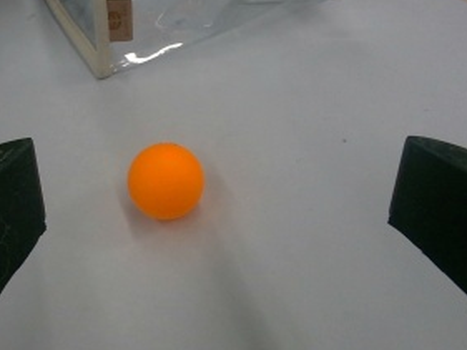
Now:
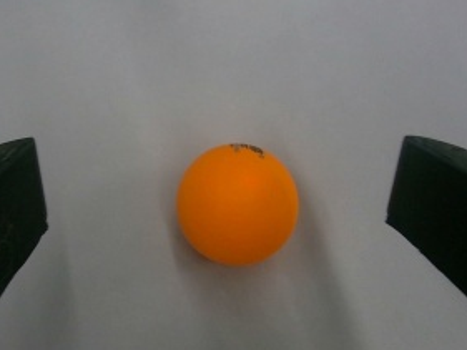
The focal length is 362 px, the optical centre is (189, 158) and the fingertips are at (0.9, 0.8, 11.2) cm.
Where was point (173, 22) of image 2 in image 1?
[123, 99]
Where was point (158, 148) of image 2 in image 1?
[116, 170]
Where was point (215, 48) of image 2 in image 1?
[150, 111]
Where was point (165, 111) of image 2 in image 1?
[119, 149]
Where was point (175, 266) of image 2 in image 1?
[132, 238]
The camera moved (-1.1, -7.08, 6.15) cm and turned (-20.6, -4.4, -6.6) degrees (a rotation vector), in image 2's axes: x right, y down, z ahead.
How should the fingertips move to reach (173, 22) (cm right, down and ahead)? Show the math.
Match in image 1: (123, 99)
Lens distortion: small
With the camera's turn undone = (123, 99) rotated by (20.6, 4.4, 6.6) degrees = (161, -55)
Parallax in y = -55 - 22 = -77 px
Pixels from centre = -55 - 158 = -213 px
Depth = (focal length * move down - pixels from centre * move ahead) / parallax = (362 * (-7.08) - (-213) * 6.15) / (-77) = (-2562.96 - (-1309.95)) / (-77) = -1253.01 / (-77) = 16.3 cm
Right of the camera = (x - centre x) * depth / focal length = (173 - 189) * 16.3 / 362 = -0.7 cm
Down from the camera = (y - centre y) * depth / focal length = (22 - 158) * 16.3 / 362 = -6.1 cm
Offset = (right, down, depth) - fingertips = (-0.7, -6.1, 16.3) - (0.9, 0.8, 11.2) = (-1.6, -6.9, 5.1) cm
Would closing now pinch that exact spot? no
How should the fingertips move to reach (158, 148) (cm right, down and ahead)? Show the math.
Match in image 1: (116, 170)
Lens distortion: small
With the camera's turn undone = (116, 170) rotated by (20.6, 4.4, 6.6) degrees = (148, 29)
Parallax in y = 29 - 148 = -119 px
Pixels from centre = 29 - 158 = -129 px
Depth = (focal length * move down - pixels from centre * move ahead) / parallax = (362 * (-7.08) - (-129) * 6.15) / (-119) = (-2562.96 - (-793.35)) / (-119) = -1769.61 / (-119) = 14.9 cm
Right of the camera = (x - centre x) * depth / focal length = (158 - 189) * 14.9 / 362 = -1.3 cm
Down from the camera = (y - centre y) * depth / focal length = (148 - 158) * 14.9 / 362 = -0.4 cm
Offset = (right, down, depth) - fingertips = (-1.3, -0.4, 14.9) - (0.9, 0.8, 11.2) = (-2.2, -1.2, 3.7) cm
Would closing now pinch that exact spot? no
